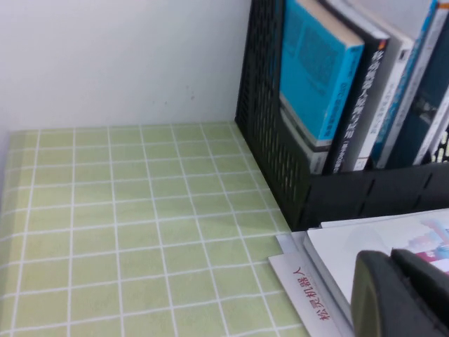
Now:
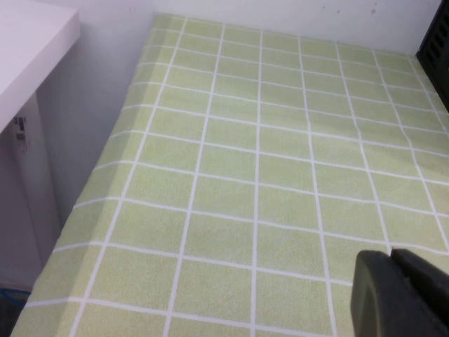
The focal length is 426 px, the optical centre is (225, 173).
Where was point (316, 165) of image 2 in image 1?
[164, 249]
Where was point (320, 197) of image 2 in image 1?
[169, 277]
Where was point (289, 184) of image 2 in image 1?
[145, 273]
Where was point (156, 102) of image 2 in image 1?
[26, 229]
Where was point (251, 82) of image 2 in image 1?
[105, 184]
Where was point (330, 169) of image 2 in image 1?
[174, 249]
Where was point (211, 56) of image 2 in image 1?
[67, 166]
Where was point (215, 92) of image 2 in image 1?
[76, 203]
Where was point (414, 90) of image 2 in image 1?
[235, 155]
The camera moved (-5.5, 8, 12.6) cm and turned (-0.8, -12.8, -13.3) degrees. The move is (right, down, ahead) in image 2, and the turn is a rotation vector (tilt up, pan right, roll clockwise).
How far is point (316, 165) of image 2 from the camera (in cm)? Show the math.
Match in image 1: (164, 249)
Lens distortion: small
Corrected for the turn = (164, 249) rotated by (0.8, 12.8, 13.3) degrees = (244, 237)
Parallax in x = 244 − 316 = -72 px
Pixels from centre = 244 − 225 = 19 px
Depth = (focal length × move right − pixels from centre × move ahead) / parallax = (426 × (-5.5) − 19 × 12.6) / (-72) = (-2343 − 239.4) / (-72) = -2582.4 / (-72) = 35.9 cm
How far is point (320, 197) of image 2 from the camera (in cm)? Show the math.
Match in image 1: (169, 277)
Lens distortion: small
Corrected for the turn = (169, 277) rotated by (0.8, 12.8, 13.3) degrees = (242, 265)
Parallax in x = 242 − 320 = -78 px
Pixels from centre = 242 − 225 = 17 px
Depth = (focal length × move right − pixels from centre × move ahead) / parallax = (426 × (-5.5) − 17 × 12.6) / (-78) = (-2343 − 214.2) / (-78) = -2557.2 / (-78) = 32.8 cm
